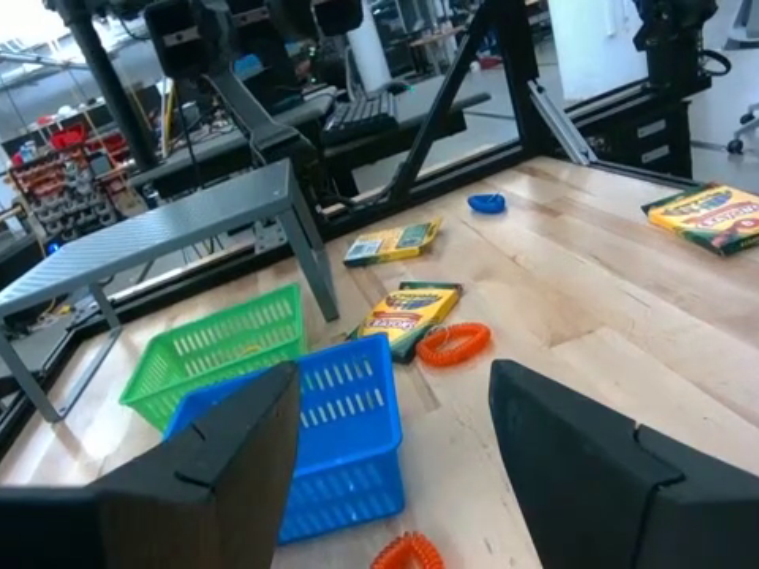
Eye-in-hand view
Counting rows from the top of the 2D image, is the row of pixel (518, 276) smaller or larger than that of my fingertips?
smaller

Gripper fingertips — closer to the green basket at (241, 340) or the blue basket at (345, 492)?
blue basket

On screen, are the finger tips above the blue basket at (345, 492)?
yes

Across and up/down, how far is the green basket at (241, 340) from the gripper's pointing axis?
0.117 m to the left; 0.157 m down

